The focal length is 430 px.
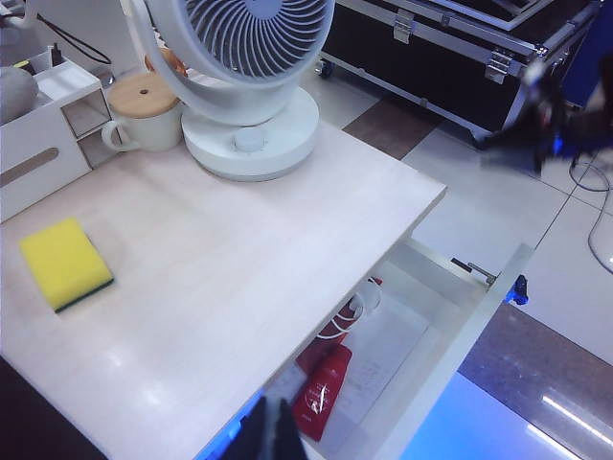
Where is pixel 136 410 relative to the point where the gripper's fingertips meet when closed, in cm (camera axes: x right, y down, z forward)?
(-16.5, 13.8, 33.3)

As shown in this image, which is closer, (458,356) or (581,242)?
(458,356)

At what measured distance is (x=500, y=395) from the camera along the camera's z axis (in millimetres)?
1225

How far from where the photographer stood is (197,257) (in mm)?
546

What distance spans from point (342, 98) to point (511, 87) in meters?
0.770

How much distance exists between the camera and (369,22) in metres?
1.818

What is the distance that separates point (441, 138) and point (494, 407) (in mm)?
1148

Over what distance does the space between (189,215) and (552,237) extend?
56.63 inches

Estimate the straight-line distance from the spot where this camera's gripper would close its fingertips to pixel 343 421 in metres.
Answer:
0.531

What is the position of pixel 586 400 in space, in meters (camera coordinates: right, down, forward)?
(0.763, 0.474, 1.224)

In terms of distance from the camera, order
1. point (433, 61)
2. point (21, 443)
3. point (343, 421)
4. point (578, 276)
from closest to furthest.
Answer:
1. point (21, 443)
2. point (343, 421)
3. point (578, 276)
4. point (433, 61)

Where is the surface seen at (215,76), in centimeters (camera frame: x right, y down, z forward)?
(-11.2, -17.4, 49.0)

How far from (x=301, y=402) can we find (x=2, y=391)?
1.095 ft

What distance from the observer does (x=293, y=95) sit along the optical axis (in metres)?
0.683

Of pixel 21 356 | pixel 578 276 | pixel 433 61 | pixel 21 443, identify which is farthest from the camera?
pixel 433 61

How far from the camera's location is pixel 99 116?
60.4 cm

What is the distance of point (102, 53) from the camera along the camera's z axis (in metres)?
0.693

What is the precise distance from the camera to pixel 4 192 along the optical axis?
55.2 centimetres

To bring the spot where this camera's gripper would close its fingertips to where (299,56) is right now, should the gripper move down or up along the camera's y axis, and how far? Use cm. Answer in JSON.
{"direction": "up", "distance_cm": 25.0}

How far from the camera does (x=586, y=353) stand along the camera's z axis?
51.60 inches

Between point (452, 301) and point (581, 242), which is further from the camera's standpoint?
point (581, 242)

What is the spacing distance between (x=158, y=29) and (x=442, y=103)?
1521mm

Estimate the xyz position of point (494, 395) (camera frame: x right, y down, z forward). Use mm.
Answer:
(504, 459, 1224)

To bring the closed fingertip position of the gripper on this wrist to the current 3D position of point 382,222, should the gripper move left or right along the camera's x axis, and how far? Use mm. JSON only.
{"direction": "right", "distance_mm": 102}

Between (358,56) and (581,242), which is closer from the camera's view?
(581,242)

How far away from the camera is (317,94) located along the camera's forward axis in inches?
82.34

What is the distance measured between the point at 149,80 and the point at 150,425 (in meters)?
0.472
